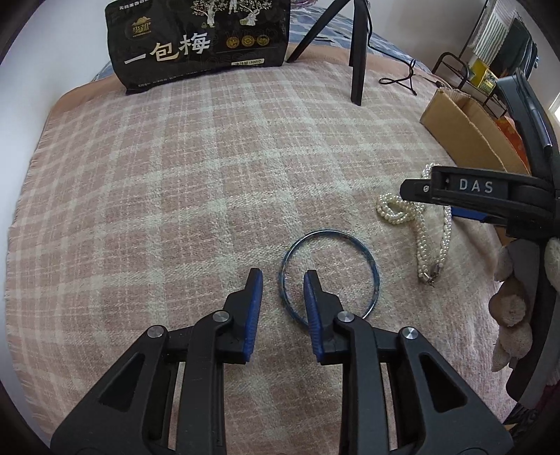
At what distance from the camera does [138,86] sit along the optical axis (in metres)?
0.196

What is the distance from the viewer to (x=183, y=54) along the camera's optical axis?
0.603ft

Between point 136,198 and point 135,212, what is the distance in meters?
0.012

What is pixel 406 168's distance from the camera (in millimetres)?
187

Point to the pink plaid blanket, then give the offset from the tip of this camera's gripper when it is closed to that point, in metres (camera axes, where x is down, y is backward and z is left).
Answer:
(174, 195), offset (-0.053, -0.011, 0.077)

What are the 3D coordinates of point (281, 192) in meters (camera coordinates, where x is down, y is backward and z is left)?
(-0.020, -0.155, 0.000)

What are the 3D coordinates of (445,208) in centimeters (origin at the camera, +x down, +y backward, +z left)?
(-1.3, -17.4, -16.8)

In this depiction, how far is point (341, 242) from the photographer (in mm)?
144

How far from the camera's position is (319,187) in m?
0.161

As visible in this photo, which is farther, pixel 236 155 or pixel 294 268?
pixel 236 155

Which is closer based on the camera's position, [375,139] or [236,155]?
[236,155]

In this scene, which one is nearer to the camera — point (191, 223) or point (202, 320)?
point (202, 320)

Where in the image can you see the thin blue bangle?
(329, 273)

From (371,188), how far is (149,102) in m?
0.256

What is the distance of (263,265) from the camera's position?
130 millimetres

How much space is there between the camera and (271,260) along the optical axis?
0.132 m

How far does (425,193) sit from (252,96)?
19.4 centimetres

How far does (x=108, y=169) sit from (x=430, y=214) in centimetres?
30.0

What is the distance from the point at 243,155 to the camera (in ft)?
0.544
